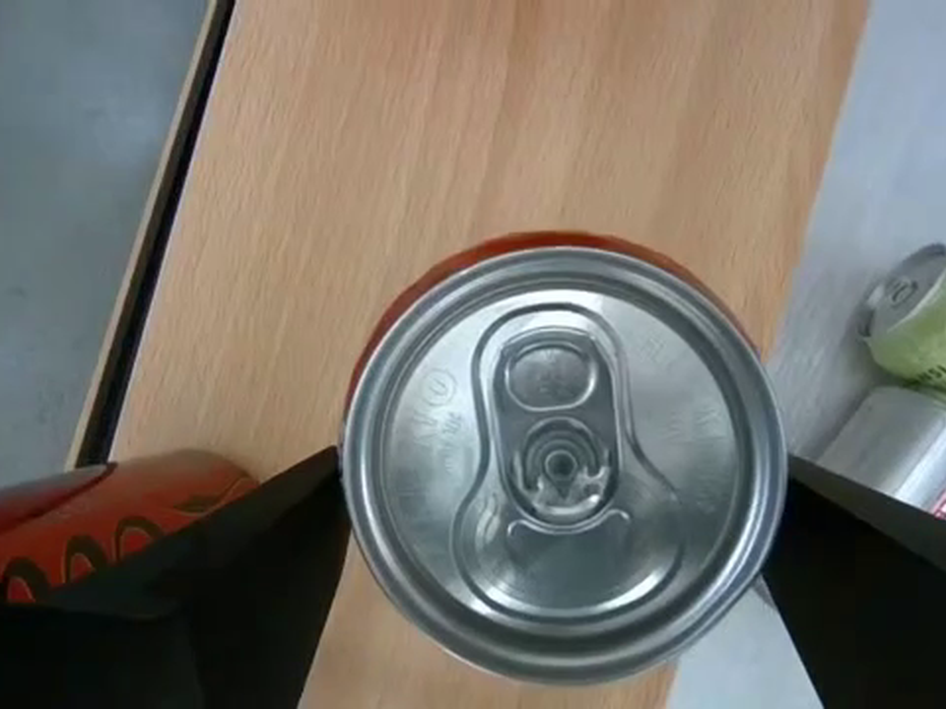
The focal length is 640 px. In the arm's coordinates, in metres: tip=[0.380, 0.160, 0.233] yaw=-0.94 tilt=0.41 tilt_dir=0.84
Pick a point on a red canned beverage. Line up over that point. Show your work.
Red canned beverage: at (560, 483)
Where the gripper would land: (541, 471)
Error right in the picture: about 0.003 m
Error up in the picture: about 0.002 m
Picture right, in the arm's axes = (cos(yaw), sin(yaw)) = (cos(-0.94), sin(-0.94)) = (0.590, -0.808)
Picture up, in the arm's axes = (-sin(yaw), cos(yaw)) = (0.808, 0.590)
Move = error right * picture right + error up * picture up = 0.003 * (0.590, -0.808) + 0.002 * (0.808, 0.590) = (0.003, -0.001) m
Target = tip + move = (0.380, 0.160) + (0.003, -0.001) = (0.383, 0.159) m
Length of the move = sqrt(0.003^2 + (-0.001)^2) = 0.003 m
Lined up before moving (within 0.02 m)? 0.003 < 0.02, so yes
